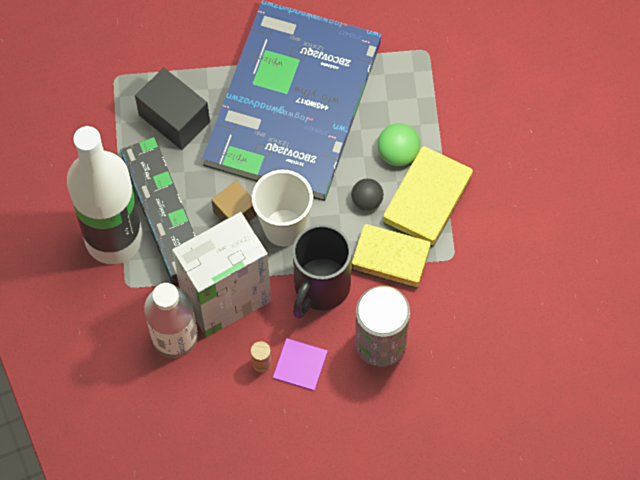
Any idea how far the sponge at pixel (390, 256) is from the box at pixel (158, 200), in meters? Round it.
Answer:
0.3 metres
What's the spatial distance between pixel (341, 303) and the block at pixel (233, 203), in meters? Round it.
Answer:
0.2 metres
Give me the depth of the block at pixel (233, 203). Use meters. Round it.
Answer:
2.6 metres
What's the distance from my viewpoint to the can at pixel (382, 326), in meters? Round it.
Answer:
2.4 metres
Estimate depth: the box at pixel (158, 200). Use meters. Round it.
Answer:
2.6 metres
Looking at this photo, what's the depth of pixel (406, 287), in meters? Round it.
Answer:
2.6 metres
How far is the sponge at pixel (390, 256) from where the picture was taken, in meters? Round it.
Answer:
2.5 metres
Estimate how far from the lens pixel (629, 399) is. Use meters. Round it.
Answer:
2.5 metres
